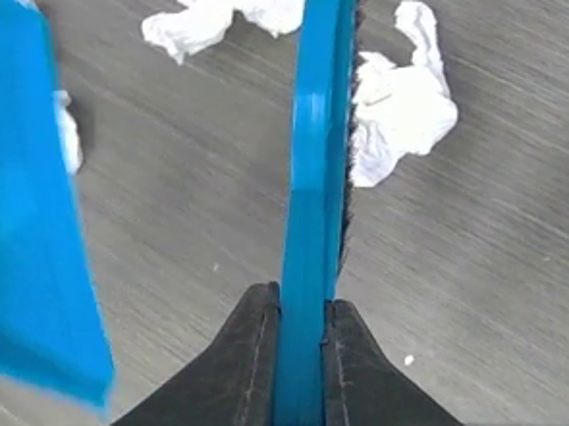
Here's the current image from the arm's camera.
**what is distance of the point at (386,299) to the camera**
379 mm.

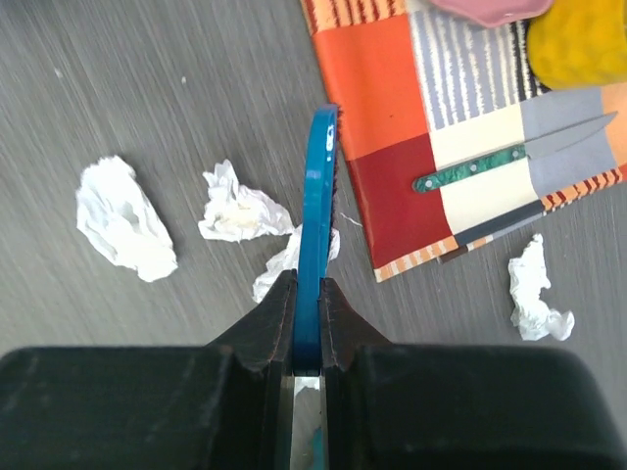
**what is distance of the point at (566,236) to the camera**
389 mm.

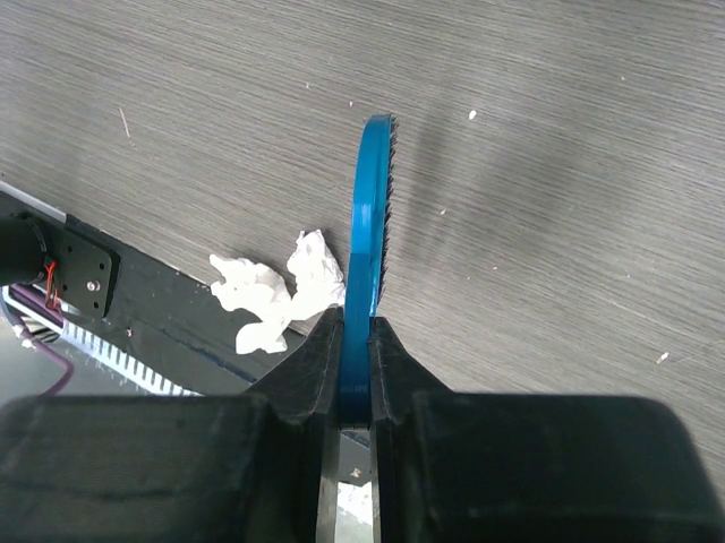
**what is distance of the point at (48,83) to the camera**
381 mm.

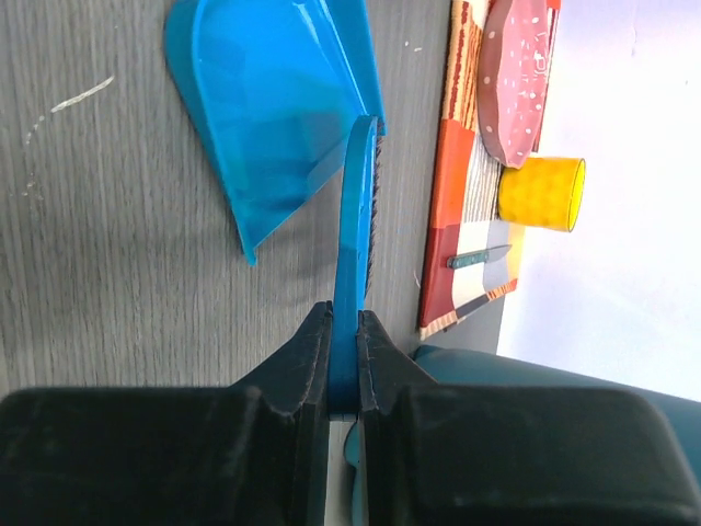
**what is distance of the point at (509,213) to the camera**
524 mm.

